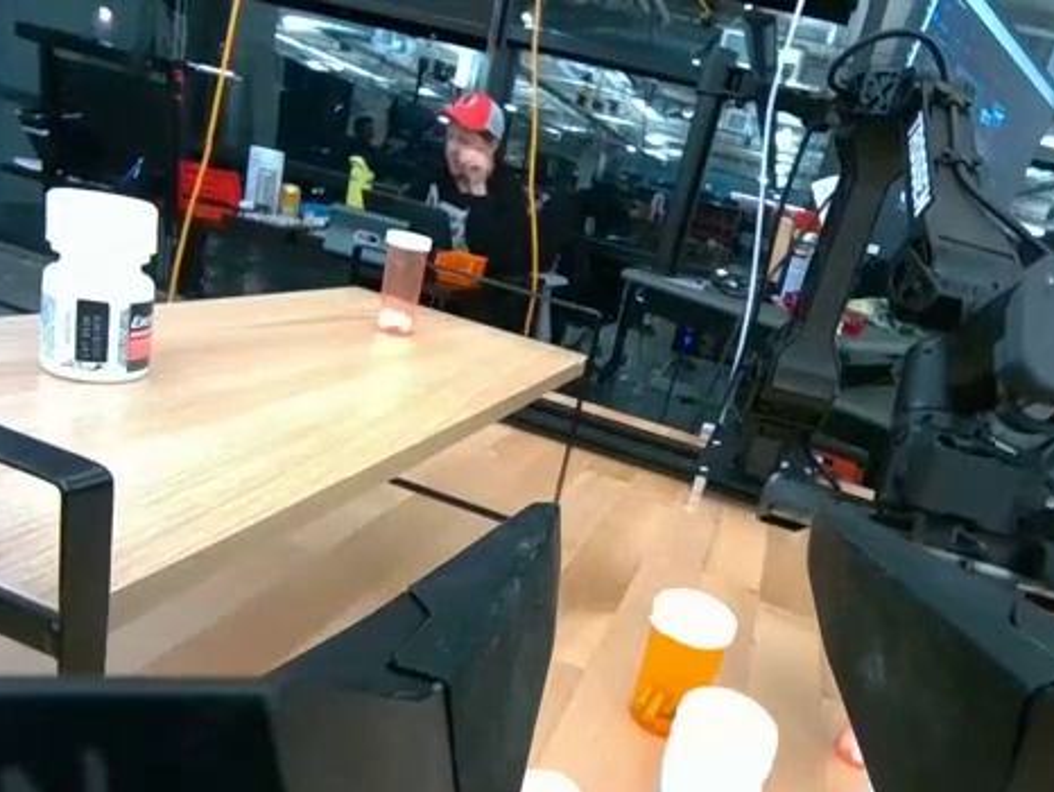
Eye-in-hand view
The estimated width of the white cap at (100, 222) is 0.023 meters.
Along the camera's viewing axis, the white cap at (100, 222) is 0.261 meters out.
